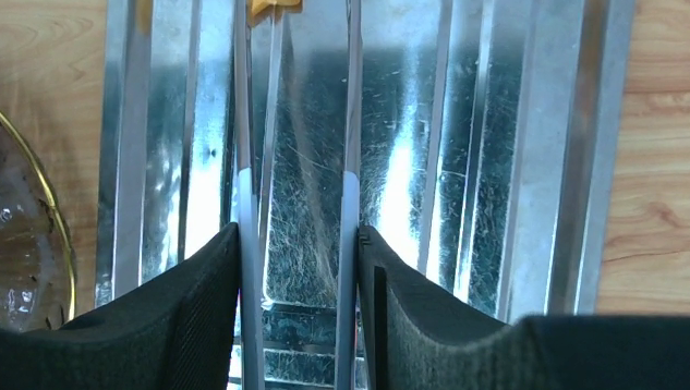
range to the surface at (364, 261) ... 113 millimetres
the tray near (539, 81) depth ... 240 millimetres
depth of the stand near (4, 244) ... 252 millimetres
